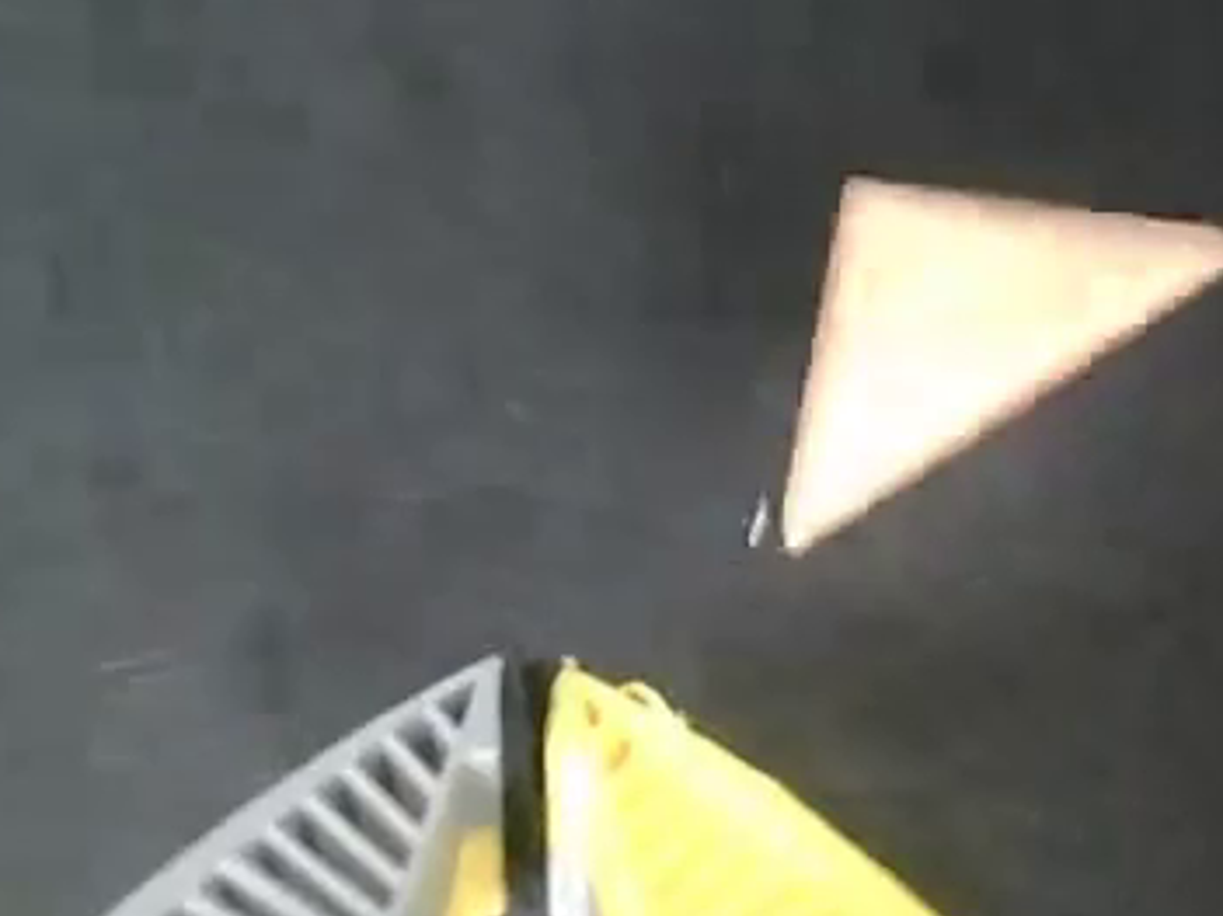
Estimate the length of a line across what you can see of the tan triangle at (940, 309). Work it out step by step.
Real size ≈ 2.7 cm
Endpoints: (855, 178), (1009, 415)
Size in pixels = sqrt((1009 - 855)^2 + (415 - 178)^2) = 283 px
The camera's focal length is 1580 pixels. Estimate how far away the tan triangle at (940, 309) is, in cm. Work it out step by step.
Depth = focal length * real size / size in pixels = 1580 * 2.7 / 283 = 15.1 cm
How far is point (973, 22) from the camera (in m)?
0.132
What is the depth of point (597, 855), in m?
0.109
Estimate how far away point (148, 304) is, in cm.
14.2
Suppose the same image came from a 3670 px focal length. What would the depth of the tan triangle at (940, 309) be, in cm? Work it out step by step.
Depth = focal length * real size / size in pixels = 3670 * 2.7 / 283 = 35.0 cm
